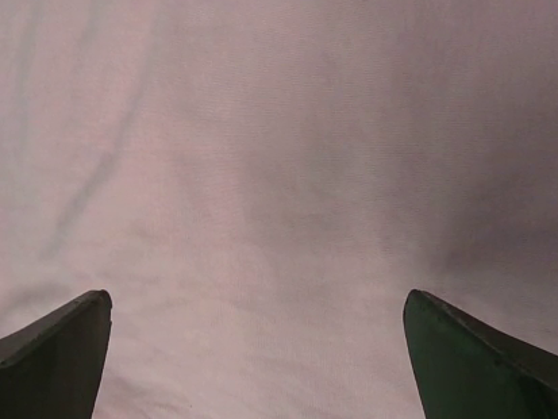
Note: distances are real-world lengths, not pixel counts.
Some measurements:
<question>What is the direct line distance between point (x=123, y=43) and point (x=407, y=129)? A rough figure will do.</question>
<answer>13 cm</answer>
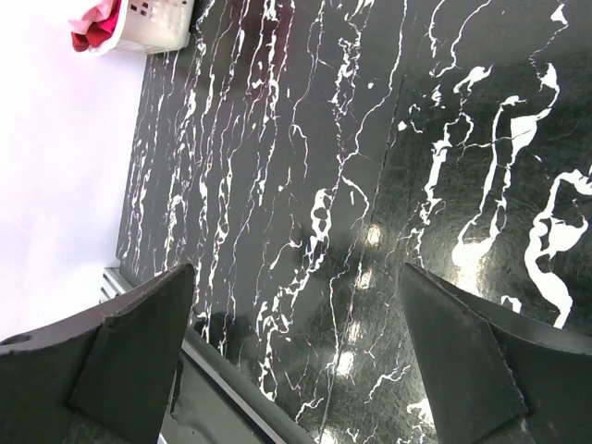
<question>What is the direct line distance between point (x=455, y=140) and point (x=438, y=43)? A rough figure will do.</question>
<answer>7 cm</answer>
